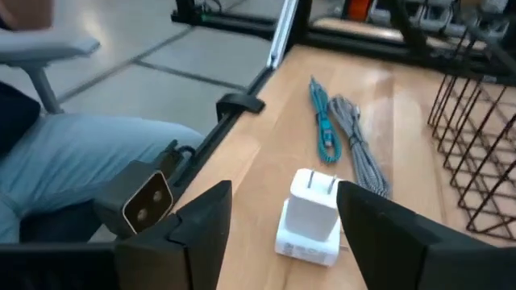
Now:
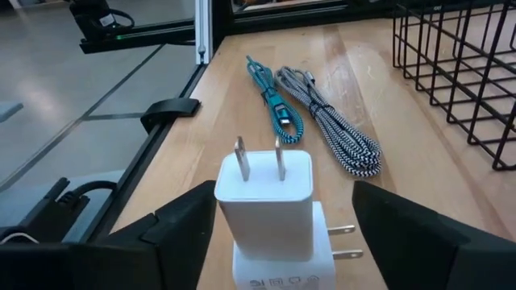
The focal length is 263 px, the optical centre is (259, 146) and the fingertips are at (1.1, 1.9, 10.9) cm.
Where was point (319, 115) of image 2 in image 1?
[355, 148]
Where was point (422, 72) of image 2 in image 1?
[447, 136]
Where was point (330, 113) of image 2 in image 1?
[363, 149]
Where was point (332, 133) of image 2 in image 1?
[361, 165]
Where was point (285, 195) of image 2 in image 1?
[327, 203]
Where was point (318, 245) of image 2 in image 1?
[332, 236]
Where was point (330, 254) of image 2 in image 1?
[337, 244]
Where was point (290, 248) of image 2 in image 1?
[316, 232]
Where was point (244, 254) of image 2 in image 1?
[287, 227]
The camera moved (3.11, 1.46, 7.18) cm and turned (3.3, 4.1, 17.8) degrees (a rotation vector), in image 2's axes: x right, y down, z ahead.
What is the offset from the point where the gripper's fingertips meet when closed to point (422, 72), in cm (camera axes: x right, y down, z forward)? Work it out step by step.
Match in image 1: (447, 136)
Lens distortion: small
Without the rotation = (447, 136) rotated by (-3.3, -4.1, -17.8) degrees = (410, 100)
Shift in y = 100 - 72 = 28 px
Pixels from centre = 100 - 146 = -46 px
Depth = (focal length · move down - pixels from centre · move ahead) / shift = (263 · 1.46 - (-46) · 7.18) / 28 = (383.98 - (-330.28)) / 28 = 714.26 / 28 = 25.5 cm
Right of the camera ≈ 16.0 cm
Down from the camera ≈ -7.3 cm
Offset = (right, down, depth) - fingertips = (16.0, -7.3, 25.5) - (1.1, 1.9, 10.9) = (14.9, -9.2, 14.6) cm
Between the fingers? no
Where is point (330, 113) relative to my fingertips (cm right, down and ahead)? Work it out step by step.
Match in image 1: (363, 149)
Lens distortion: small
Without the rotation = (363, 149) rotated by (-3.3, -4.1, -17.8) degrees = (340, 135)
Shift in y = 135 - 113 = 22 px
Pixels from centre = 135 - 146 = -11 px
Depth = (focal length · move down - pixels from centre · move ahead) / shift = (263 · 1.46 - (-11) · 7.18) / 22 = (383.98 - (-78.98)) / 22 = 462.96 / 22 = 21.0 cm
Right of the camera = (x - centre x) · depth / focal length = (330 - 259) · 21.0 / 263 = 5.7 cm
Down from the camera = (y - centre y) · depth / focal length = (113 - 146) · 21.0 / 263 = -2.6 cm
Offset = (right, down, depth) - fingertips = (5.7, -2.6, 21.0) - (1.1, 1.9, 10.9) = (4.6, -4.5, 10.1) cm
Between the fingers? no
